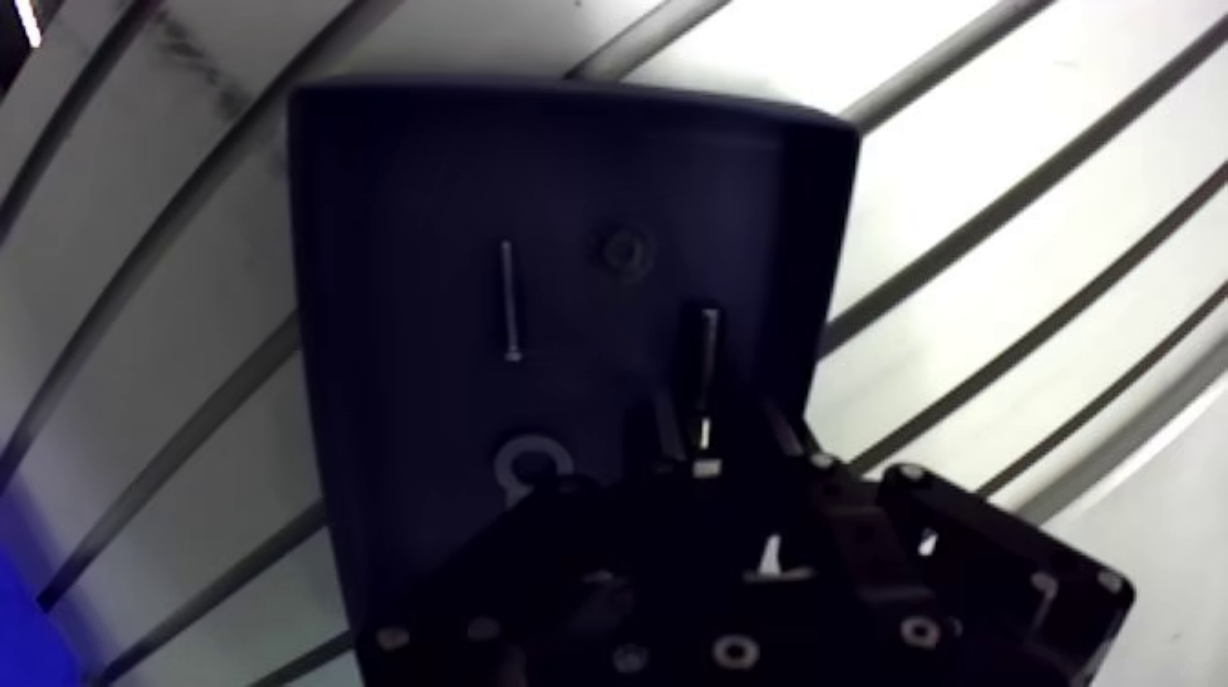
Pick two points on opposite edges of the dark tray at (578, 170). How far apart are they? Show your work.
Physical size ≈ 12.7 cm
Edge pixels: (306, 355), (816, 344)
Size in pixels = √((816 - 306)² + (355 - 344)²) = 510 px
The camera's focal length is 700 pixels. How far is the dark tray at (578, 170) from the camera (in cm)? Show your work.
Distance = focal length × physical size / size in pixels = 700 × 12.7 / 510 = 17.4 cm
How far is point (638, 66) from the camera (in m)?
0.16
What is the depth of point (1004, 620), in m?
0.10
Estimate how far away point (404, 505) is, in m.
0.21
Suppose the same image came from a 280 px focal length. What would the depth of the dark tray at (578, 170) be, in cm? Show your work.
Distance = focal length × physical size / size in pixels = 280 × 12.7 / 510 = 7.0 cm
